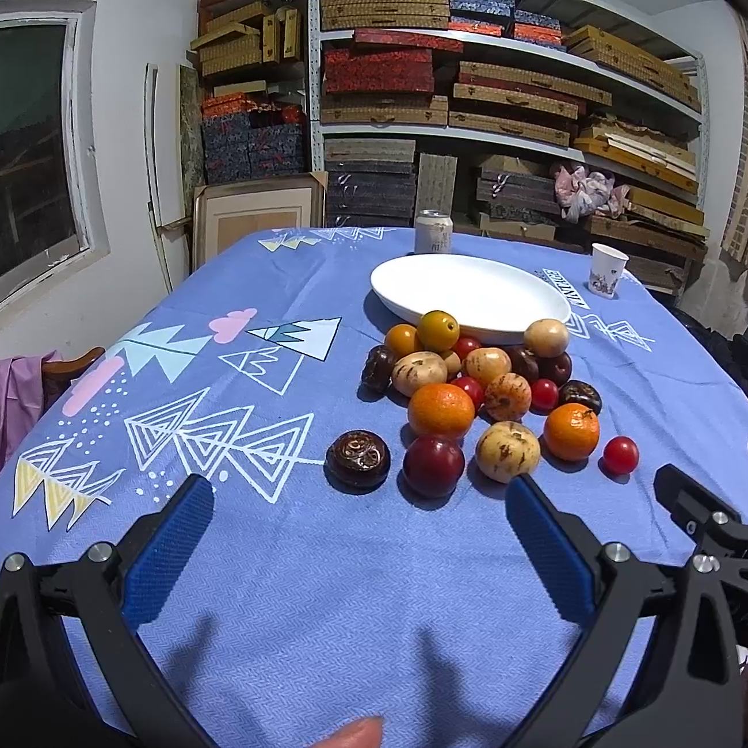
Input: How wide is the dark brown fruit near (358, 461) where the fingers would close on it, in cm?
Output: Probably around 4.2 cm.
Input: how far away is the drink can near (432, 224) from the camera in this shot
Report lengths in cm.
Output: 54.7 cm from the camera.
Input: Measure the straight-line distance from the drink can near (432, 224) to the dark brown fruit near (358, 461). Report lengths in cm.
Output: Straight line: 46.9 cm.
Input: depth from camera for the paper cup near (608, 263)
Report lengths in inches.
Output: About 18.8 in.
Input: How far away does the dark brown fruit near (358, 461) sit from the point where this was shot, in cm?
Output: Looks like 22.0 cm.
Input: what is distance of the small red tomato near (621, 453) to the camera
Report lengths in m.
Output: About 0.212 m from the camera.
